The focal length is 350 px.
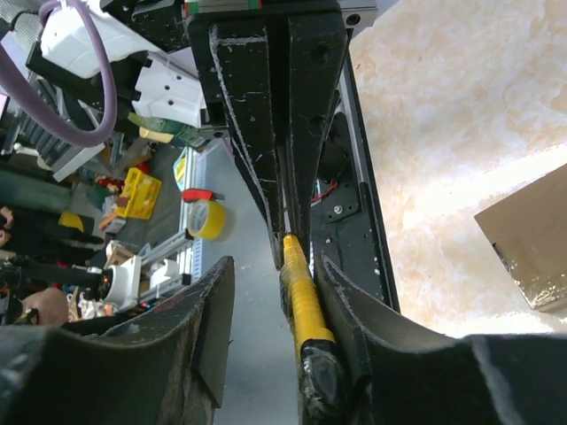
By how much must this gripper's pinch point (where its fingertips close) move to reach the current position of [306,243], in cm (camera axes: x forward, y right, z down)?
(3.5, 1.6, -0.6)

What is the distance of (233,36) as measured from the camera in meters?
0.126

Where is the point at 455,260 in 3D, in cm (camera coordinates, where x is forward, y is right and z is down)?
(41.6, 20.8, 5.5)

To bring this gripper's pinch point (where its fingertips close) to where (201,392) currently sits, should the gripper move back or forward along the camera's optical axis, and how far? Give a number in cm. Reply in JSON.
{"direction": "back", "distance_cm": 5.6}

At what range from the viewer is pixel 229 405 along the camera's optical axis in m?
0.638

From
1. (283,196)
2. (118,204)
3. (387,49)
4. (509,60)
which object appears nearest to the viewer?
(283,196)

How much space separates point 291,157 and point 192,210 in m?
0.721

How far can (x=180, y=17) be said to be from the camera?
0.221 m

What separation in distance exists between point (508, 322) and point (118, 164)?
3.565 meters

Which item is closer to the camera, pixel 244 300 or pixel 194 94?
pixel 194 94

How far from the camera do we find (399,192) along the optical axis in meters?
0.498

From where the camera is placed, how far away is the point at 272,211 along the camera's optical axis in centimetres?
17.5

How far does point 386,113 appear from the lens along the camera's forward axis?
55.1cm

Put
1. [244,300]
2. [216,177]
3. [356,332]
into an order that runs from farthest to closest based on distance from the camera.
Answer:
[216,177], [244,300], [356,332]

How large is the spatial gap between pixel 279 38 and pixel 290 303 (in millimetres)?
103

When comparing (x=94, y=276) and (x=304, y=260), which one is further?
(x=94, y=276)

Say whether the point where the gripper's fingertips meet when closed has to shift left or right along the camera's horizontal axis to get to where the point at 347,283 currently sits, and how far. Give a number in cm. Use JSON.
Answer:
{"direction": "right", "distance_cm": 2.4}

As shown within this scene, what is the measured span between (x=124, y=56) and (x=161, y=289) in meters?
0.694

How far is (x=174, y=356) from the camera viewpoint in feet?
0.228

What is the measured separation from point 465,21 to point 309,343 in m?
0.563

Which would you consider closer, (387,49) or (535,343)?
(535,343)

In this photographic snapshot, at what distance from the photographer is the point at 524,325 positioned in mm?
349

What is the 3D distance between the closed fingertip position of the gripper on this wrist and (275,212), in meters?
0.034

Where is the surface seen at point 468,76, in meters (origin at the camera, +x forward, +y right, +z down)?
(0.465, 0.250, -0.188)

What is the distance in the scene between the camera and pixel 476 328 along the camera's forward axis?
38.1 cm

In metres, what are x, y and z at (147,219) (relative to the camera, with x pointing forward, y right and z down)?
(3.107, -1.219, 0.033)

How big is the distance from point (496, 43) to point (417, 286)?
1.090 ft
